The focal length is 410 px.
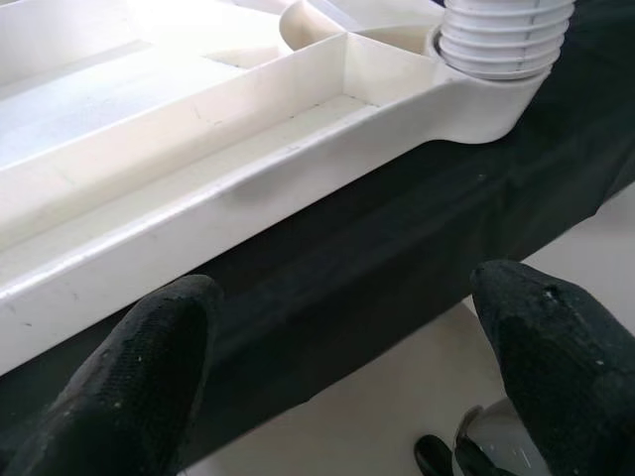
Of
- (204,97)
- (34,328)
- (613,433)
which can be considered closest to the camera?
(613,433)

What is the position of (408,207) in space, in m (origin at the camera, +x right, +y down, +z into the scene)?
(0.042, -0.015, 0.197)

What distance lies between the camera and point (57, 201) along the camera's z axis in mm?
183

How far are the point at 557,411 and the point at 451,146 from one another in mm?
176

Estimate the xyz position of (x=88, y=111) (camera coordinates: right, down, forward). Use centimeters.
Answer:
(-15.3, -8.4, 26.8)

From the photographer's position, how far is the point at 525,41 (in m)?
0.175

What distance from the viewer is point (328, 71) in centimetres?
23.4

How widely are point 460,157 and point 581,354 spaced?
169 millimetres

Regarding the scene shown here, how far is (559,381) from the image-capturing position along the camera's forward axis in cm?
6.7

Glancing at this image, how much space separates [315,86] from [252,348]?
153mm

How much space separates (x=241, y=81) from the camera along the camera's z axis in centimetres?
20.1

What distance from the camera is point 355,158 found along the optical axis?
188 millimetres

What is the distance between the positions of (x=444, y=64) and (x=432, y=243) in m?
0.085

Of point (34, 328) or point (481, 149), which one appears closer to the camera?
point (34, 328)

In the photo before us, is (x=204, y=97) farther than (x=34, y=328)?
Yes

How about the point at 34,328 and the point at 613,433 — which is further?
the point at 34,328

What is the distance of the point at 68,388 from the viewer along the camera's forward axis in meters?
0.063

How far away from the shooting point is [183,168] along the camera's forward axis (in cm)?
21.6

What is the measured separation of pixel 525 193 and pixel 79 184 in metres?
0.221

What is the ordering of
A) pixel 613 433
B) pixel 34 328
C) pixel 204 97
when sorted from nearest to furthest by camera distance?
pixel 613 433, pixel 34 328, pixel 204 97

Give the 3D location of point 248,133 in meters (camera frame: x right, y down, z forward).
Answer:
(-0.041, -0.059, 0.229)

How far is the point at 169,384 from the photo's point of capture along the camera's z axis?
0.070 m

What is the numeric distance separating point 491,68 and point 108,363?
0.627 feet
